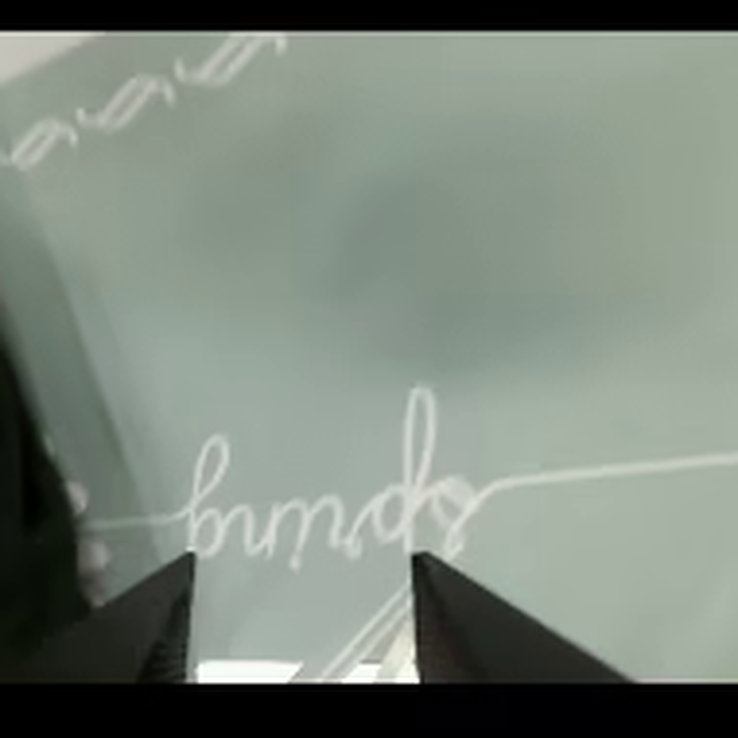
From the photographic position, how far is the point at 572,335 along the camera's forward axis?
0.20 meters

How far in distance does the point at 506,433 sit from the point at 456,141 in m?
0.07

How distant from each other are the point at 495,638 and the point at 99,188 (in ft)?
0.56

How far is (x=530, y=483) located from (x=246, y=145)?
11.0 cm

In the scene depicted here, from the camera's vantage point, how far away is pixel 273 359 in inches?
9.45

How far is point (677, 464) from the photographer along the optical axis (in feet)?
0.66

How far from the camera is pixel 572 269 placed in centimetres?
19.9

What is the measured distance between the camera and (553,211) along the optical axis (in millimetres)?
198

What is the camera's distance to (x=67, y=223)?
260 mm

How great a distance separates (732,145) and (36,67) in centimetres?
18.3

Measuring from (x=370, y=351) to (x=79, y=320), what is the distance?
0.326 feet

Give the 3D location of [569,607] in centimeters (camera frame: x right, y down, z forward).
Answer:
(4.9, 5.9, 22.2)

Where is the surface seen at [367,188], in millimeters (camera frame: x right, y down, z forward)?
(-1, -43, 215)

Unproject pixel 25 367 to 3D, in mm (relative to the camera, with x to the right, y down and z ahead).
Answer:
(-113, -1, 285)

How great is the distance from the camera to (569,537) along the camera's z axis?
21.6 cm

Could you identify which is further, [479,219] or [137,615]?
[479,219]

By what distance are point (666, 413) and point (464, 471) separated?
5.0cm

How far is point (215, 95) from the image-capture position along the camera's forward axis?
22.7cm

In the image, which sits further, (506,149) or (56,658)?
(506,149)

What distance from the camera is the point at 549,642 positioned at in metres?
0.15

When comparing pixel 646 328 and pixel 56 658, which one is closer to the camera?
pixel 56 658
